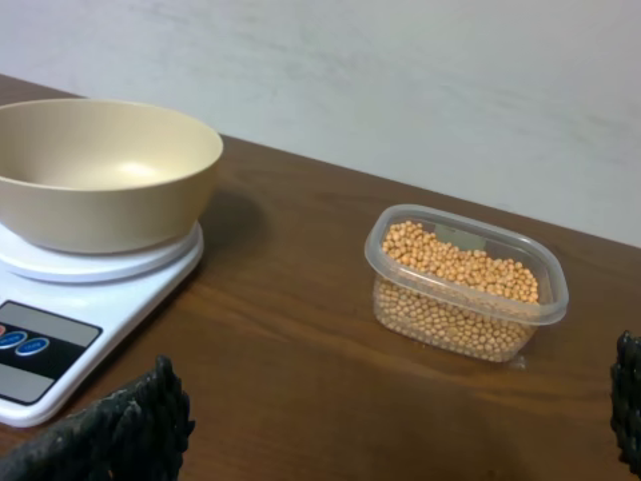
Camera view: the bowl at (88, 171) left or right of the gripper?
left
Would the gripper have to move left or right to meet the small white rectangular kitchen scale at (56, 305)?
left
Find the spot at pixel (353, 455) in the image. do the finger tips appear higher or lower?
higher
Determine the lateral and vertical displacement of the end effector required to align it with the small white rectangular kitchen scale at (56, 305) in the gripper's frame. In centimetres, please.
21.4 left and 8.3 down
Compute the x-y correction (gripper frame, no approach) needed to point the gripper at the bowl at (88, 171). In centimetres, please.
25.8 left and 3.0 down
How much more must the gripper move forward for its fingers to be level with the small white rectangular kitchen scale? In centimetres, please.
16.1
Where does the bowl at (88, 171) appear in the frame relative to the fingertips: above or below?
above
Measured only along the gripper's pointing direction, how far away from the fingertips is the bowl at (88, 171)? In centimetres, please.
28.7
